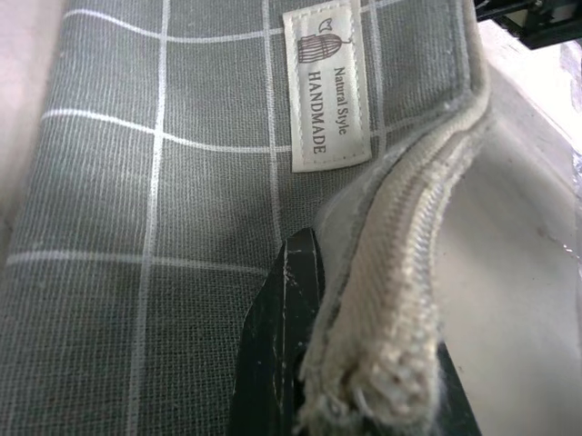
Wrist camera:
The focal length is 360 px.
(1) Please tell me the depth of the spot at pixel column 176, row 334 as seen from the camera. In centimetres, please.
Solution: 8.0 centimeters from the camera.
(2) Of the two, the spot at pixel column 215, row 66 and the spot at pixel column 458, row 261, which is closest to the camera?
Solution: The spot at pixel column 215, row 66 is in front.
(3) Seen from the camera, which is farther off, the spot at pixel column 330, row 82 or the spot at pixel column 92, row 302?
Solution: The spot at pixel column 330, row 82, by depth.
